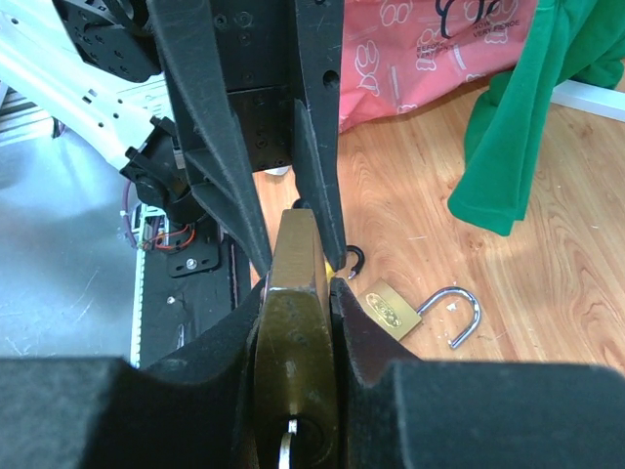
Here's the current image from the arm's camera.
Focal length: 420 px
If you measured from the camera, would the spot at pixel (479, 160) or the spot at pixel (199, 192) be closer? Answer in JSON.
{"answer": "spot at pixel (199, 192)"}

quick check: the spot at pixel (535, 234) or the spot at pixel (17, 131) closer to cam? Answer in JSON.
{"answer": "spot at pixel (535, 234)"}

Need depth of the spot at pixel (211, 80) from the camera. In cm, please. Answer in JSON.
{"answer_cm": 16.2}

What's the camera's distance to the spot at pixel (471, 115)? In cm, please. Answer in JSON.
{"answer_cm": 55.4}

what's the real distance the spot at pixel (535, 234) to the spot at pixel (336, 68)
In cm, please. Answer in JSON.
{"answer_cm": 39.7}

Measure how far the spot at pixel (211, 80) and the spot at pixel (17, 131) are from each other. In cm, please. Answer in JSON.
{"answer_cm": 79.6}

